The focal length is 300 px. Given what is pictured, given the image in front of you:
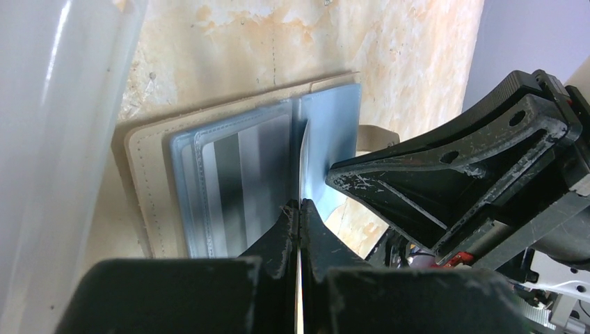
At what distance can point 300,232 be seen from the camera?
0.328 ft

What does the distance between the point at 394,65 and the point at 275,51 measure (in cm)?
15.5

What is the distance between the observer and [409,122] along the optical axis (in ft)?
1.110

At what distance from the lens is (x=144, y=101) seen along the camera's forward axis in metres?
0.102

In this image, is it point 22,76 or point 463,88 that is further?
point 463,88

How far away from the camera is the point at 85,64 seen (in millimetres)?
86

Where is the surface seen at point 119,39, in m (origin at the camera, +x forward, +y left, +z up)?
(0.091, 0.055, 0.039)

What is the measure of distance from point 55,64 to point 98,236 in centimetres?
5.6

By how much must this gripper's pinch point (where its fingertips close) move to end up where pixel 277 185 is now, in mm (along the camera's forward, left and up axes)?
(9, 12, 10)

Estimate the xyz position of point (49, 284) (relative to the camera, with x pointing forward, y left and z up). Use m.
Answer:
(0.094, 0.079, -0.037)

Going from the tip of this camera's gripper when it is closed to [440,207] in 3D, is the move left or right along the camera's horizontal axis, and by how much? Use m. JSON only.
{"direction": "right", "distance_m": 0.081}

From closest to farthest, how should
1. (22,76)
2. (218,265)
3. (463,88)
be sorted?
(218,265) < (22,76) < (463,88)

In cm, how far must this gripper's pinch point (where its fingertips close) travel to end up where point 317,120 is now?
5.5

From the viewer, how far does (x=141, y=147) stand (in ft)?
0.335

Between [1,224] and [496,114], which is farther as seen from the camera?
[496,114]

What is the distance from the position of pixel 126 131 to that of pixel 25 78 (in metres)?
0.029

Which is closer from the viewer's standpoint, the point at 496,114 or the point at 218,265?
the point at 218,265

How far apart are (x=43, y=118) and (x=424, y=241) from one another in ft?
0.613

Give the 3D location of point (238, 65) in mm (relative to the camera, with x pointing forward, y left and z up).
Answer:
(129, 27, 44)

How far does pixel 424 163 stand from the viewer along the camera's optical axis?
153mm

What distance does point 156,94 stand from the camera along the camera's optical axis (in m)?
0.105

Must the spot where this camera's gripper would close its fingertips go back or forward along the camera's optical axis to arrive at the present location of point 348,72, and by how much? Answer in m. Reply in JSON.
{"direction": "forward", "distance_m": 0.055}

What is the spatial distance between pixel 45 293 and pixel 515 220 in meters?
0.188

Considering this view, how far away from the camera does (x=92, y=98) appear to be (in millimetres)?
90

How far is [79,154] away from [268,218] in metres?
0.090

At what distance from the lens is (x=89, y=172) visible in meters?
0.094

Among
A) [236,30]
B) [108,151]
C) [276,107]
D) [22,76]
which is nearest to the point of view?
[22,76]
